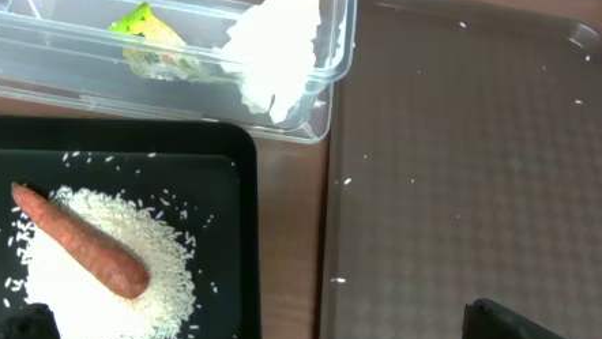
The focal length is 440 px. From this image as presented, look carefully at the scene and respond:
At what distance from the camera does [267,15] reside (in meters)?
0.37

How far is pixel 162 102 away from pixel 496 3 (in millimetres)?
385

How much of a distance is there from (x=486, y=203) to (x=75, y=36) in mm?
352

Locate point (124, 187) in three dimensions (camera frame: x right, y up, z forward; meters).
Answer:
(-0.140, -0.014, 0.340)

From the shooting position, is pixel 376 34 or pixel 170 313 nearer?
pixel 170 313

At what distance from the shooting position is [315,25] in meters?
0.37

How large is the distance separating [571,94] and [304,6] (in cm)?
29.3

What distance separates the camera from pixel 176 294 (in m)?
0.31

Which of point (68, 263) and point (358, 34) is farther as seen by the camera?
point (358, 34)

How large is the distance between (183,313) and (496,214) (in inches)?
10.76

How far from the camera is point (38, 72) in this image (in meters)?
0.33

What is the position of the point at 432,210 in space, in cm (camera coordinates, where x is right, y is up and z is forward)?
(11.0, -3.4, 38.6)

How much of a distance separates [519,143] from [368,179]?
15.7 cm

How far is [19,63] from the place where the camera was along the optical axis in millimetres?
322

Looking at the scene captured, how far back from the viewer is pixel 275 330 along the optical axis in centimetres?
32.4

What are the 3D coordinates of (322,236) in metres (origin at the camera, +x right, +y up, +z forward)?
(0.016, -0.054, 0.360)

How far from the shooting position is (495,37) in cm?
48.5

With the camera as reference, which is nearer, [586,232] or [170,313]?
[170,313]

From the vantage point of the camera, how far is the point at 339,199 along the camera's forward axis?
0.37m

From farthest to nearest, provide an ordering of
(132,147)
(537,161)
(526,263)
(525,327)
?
(537,161) > (526,263) > (132,147) > (525,327)

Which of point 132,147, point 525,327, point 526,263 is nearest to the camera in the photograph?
point 525,327

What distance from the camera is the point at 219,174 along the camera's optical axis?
36.1 cm

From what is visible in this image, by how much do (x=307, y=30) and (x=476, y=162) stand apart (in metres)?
0.19
